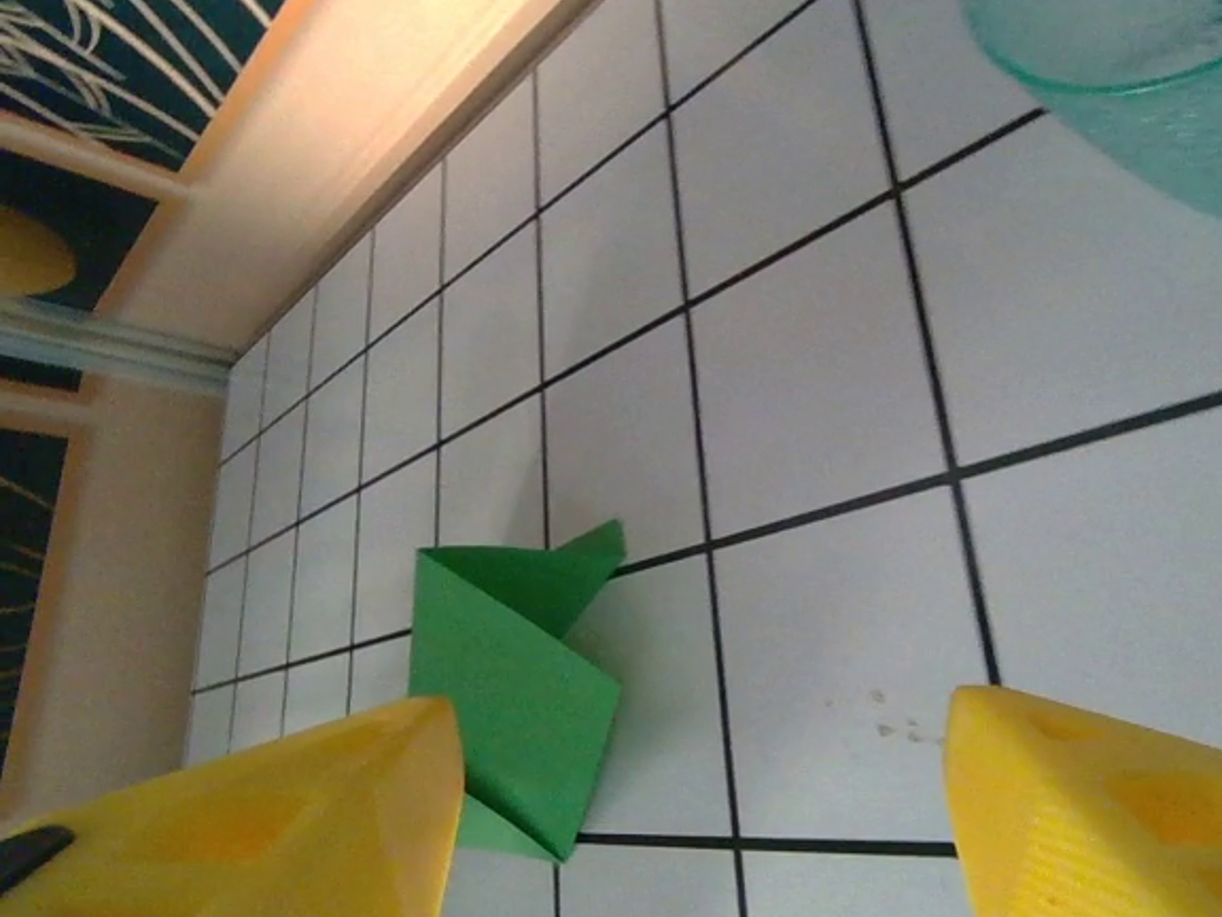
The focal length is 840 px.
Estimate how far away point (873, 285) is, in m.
0.280
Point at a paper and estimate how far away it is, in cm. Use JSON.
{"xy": [516, 684], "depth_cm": 31.6}
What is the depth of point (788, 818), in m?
0.263
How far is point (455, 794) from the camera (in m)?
0.092
